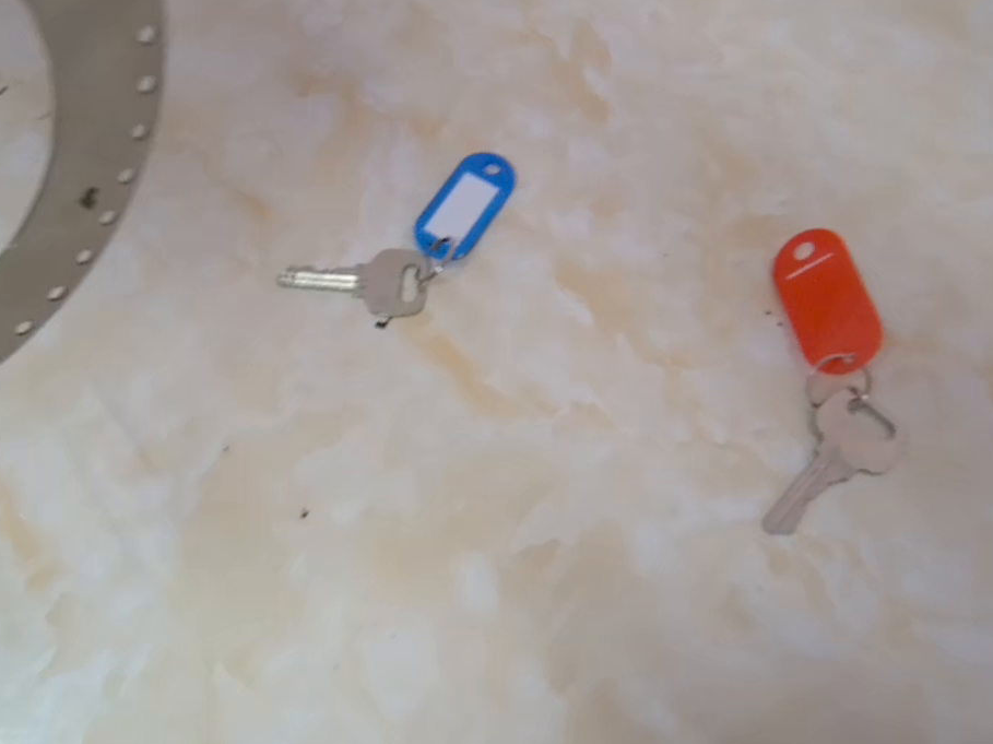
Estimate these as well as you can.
Query: I'd like the real length of the orange-red tag, please. (in mm) Reply in plain English.
Result: About 45 mm.
Query: If you measured straight from the orange-red tag seen at [830, 308] to the blue-tagged key seen at [473, 195] with a ruler, what would you get? (in mm) Reply in plain English.
Result: Approximately 121 mm.
Query: Guess how far the orange-red tag is from the lens. (in mm) Reply in plain English.
Result: The camera is 226 mm from the orange-red tag.
Query: depth from camera for the blue-tagged key
(in mm) Reply in plain English.
Result: About 265 mm from the camera.
